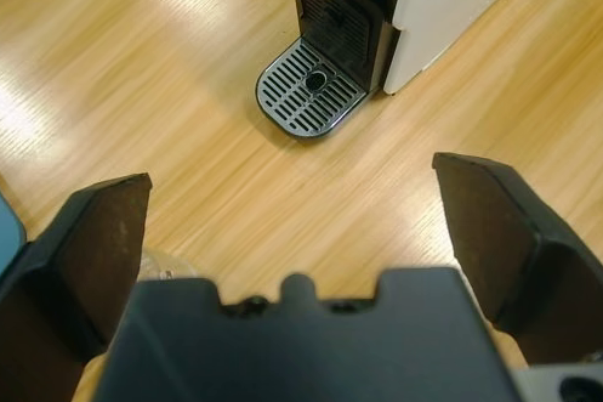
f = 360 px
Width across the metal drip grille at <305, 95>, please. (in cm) around 8.1 centimeters
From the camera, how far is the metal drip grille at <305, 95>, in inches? around 12.5 inches
